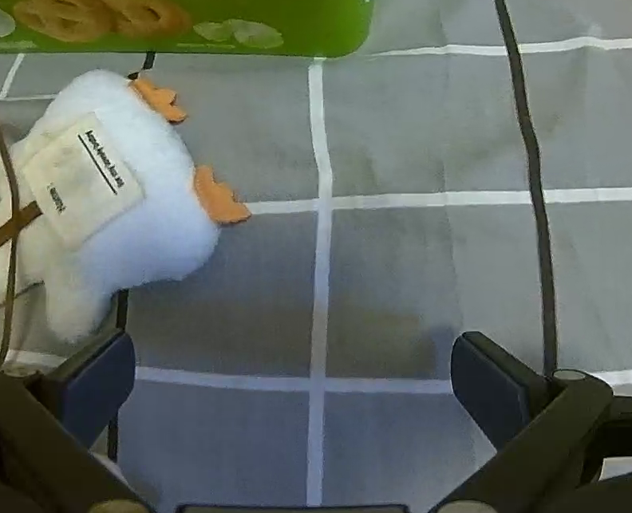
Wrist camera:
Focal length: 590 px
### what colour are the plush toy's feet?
The plush toy's feet are orange.

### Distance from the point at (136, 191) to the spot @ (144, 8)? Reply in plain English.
~7.0 centimetres

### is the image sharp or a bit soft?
a bit soft and grainy

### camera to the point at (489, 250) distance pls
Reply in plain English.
The camera is 17.9 centimetres from the point at (489, 250).

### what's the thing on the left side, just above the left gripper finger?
a white plush toy

